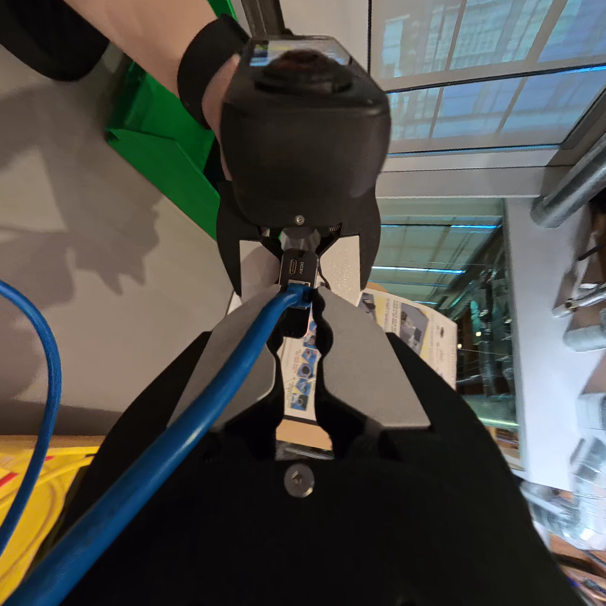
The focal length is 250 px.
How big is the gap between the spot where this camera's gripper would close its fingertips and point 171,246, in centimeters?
31.8

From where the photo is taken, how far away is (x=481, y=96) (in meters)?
2.476

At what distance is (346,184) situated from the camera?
0.067 m

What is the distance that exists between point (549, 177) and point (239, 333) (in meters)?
4.164

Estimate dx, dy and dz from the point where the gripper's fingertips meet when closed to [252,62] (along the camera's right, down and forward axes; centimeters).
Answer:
(-1.3, -6.2, -7.2)

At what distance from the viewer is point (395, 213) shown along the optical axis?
3504mm

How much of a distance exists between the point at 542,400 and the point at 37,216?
326.3cm

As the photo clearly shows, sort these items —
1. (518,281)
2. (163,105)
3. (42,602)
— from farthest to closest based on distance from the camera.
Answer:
(518,281) > (163,105) > (42,602)

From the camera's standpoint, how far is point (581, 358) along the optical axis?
2315 mm

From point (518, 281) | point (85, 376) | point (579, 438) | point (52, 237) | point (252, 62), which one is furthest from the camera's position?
point (518, 281)

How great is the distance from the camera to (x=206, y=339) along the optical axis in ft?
0.303

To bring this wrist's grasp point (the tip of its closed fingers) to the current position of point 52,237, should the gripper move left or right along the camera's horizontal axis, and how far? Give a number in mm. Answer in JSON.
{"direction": "left", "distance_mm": 239}

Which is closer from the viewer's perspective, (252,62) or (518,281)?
(252,62)

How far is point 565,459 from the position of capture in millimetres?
2092

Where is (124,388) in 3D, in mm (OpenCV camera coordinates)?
(-234, 112, 334)

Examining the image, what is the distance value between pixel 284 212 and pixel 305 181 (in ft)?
0.271

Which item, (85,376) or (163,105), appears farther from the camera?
(163,105)

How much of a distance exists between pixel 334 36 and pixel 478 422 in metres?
3.149

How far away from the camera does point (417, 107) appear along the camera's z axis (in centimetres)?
266.1

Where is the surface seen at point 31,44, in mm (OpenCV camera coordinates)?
(-220, -210, 206)

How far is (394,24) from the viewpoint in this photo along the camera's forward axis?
2.114m

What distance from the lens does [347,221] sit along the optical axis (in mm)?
154

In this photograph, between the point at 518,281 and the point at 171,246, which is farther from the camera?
the point at 518,281

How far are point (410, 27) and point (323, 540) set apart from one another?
3242 mm

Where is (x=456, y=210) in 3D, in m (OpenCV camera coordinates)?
(1.993, -1.194, 3.300)

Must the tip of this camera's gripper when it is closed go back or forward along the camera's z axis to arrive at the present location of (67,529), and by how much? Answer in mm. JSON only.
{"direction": "back", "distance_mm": 97}

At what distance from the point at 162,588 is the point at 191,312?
43.7 centimetres
